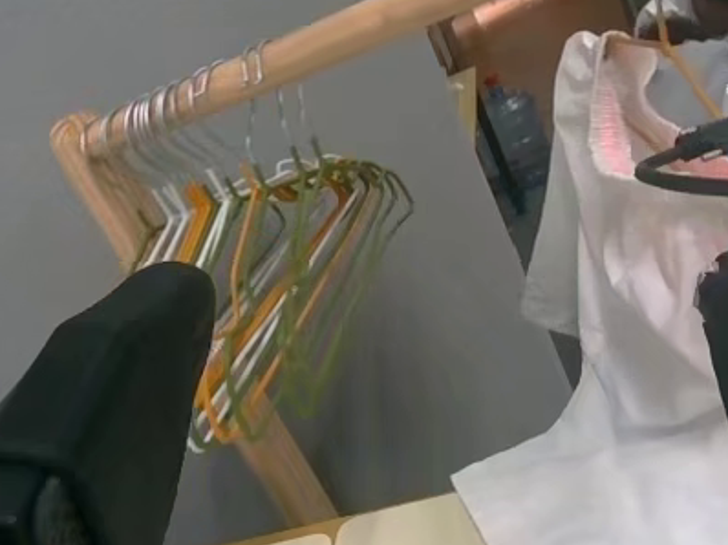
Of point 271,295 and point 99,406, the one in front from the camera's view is point 99,406.
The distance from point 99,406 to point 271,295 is 13in.
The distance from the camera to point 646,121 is 15in.
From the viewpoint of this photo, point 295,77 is 14in away.
